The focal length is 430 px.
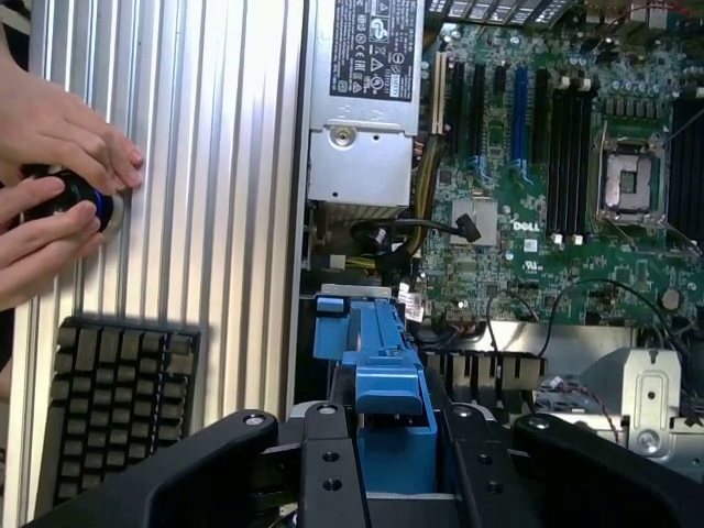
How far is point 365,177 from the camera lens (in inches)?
10.42

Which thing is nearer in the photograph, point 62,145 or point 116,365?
point 62,145

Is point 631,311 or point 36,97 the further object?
point 631,311

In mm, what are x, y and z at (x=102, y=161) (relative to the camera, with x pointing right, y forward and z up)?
(-220, 378, 95)

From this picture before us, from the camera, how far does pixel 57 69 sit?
1.369 ft

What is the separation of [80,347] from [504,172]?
42.6 cm

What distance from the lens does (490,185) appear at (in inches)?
16.46

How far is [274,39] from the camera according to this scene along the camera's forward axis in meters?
0.43

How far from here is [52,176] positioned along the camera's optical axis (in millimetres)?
362

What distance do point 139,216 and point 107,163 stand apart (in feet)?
0.19

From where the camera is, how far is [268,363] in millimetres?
430

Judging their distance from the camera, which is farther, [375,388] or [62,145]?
[62,145]

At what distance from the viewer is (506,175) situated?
419mm

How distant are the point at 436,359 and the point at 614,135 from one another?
291mm

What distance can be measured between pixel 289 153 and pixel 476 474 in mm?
389

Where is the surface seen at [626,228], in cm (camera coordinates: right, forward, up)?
(27.3, 42.6, 4.0)

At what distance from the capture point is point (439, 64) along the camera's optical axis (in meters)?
0.40

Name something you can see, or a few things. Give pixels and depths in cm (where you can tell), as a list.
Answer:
- keyboard [116, 402]: 38.8 cm
- disk [378, 352]
